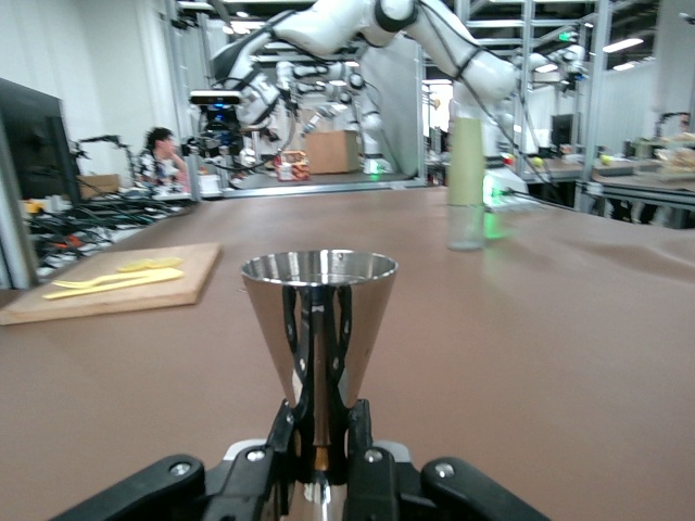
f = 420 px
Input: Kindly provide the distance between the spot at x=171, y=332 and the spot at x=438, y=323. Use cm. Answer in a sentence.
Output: The actual distance between the spot at x=171, y=332 and the spot at x=438, y=323 is close to 30.1 centimetres.
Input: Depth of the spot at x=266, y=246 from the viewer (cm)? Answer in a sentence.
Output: Along the camera's viewing axis, the spot at x=266, y=246 is 89.4 centimetres out.
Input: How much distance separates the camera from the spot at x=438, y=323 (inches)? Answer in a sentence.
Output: The spot at x=438, y=323 has a depth from the camera of 18.2 inches.
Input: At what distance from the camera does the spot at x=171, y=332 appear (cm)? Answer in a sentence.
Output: The spot at x=171, y=332 lies at roughly 47.7 centimetres from the camera.
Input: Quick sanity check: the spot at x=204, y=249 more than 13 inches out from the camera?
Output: yes
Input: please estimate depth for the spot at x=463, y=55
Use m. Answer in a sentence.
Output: The camera sees the spot at x=463, y=55 at a depth of 1.032 metres.
